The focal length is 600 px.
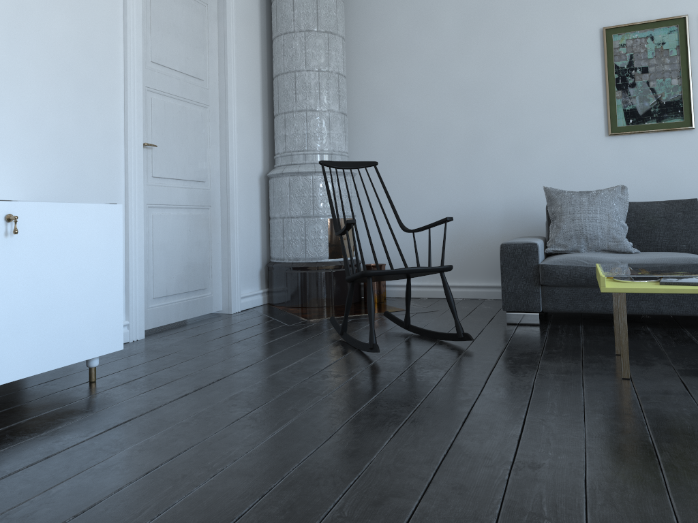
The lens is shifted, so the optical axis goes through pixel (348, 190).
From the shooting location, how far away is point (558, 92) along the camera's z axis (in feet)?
15.0

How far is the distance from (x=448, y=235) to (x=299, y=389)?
9.12 feet

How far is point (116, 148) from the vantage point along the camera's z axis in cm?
332

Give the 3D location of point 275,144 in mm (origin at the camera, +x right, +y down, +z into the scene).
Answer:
(-591, -371, 4841)

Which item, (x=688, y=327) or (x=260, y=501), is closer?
(x=260, y=501)

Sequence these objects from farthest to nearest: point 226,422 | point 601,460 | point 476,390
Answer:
point 476,390, point 226,422, point 601,460

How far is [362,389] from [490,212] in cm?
276

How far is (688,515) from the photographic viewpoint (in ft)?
4.06

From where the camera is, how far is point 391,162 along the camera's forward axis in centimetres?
503

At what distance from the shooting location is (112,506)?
135cm

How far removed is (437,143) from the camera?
16.1ft

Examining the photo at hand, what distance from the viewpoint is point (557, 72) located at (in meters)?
4.59

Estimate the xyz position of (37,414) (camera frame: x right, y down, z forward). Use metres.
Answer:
(-1.07, 0.77, 2.05)

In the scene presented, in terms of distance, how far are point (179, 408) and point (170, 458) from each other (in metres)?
0.46

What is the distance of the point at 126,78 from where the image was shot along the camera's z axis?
11.2ft

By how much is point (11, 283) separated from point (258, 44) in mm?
3254

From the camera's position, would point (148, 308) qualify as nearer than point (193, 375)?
No

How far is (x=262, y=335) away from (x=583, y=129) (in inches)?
111

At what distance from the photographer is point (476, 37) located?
4.82 metres

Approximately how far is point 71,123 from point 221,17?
174cm

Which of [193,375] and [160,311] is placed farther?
[160,311]

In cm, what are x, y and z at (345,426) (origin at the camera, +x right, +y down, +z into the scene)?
(-1, 73, 184)

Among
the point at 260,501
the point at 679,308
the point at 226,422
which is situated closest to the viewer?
the point at 260,501
